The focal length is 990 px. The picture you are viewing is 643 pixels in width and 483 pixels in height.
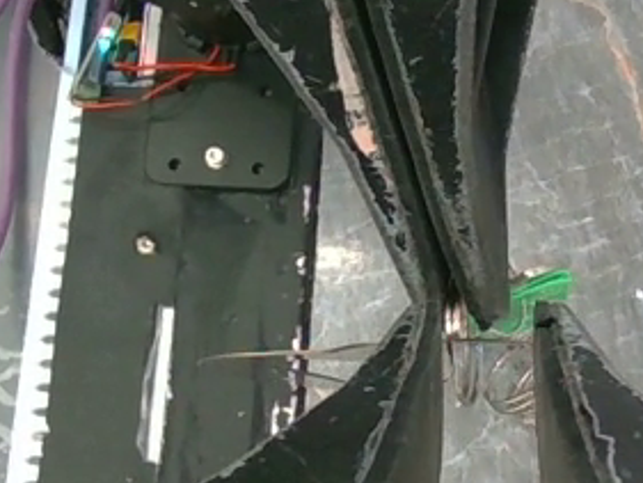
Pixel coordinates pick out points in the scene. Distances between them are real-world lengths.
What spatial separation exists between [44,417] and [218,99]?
16.9cm

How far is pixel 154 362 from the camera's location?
0.482 meters

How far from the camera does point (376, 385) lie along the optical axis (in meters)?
0.112

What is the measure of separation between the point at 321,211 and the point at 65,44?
0.155 m

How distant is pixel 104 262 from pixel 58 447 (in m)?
0.087

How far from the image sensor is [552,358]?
0.400ft

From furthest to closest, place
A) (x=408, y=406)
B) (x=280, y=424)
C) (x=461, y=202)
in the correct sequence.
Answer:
(x=280, y=424) → (x=461, y=202) → (x=408, y=406)

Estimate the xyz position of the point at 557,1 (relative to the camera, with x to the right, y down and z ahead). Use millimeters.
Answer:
(124, -127, 505)

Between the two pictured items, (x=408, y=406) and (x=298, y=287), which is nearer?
(x=408, y=406)

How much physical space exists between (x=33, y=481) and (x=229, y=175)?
165 millimetres

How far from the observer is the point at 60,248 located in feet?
1.635

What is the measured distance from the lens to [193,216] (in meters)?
0.494

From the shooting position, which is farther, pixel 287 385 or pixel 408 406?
pixel 287 385

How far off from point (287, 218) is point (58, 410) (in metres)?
0.136

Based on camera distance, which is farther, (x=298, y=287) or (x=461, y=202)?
(x=298, y=287)

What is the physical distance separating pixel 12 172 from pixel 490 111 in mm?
388

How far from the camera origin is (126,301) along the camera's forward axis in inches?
19.24

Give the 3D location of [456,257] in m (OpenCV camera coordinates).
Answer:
(0.021, 0.002, 0.153)

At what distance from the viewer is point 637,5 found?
0.500 m

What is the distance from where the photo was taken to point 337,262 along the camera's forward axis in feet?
1.601

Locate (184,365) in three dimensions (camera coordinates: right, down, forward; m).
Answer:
(-0.061, 0.057, 0.483)

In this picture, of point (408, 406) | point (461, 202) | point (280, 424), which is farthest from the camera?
point (280, 424)

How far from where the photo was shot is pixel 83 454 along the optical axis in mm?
478
